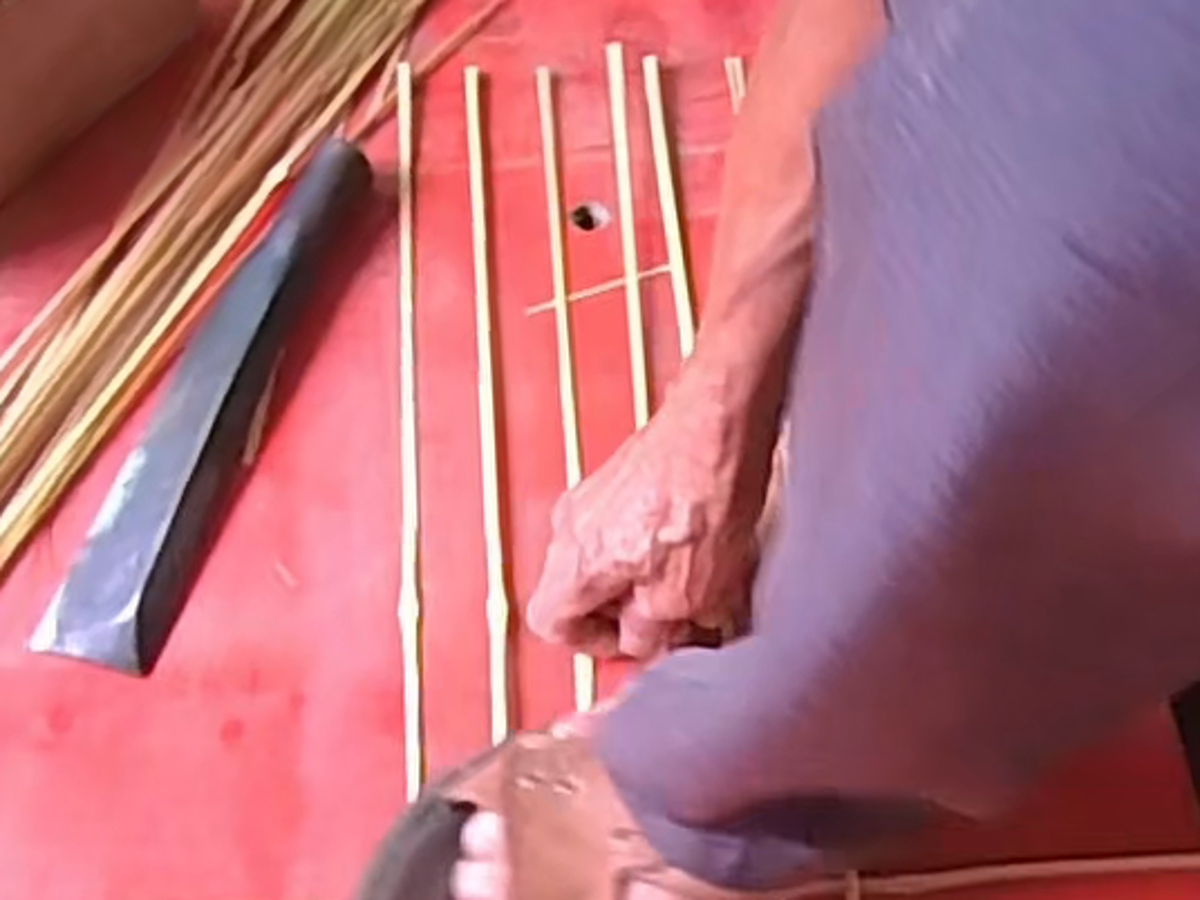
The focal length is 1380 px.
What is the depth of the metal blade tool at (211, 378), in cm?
63.9
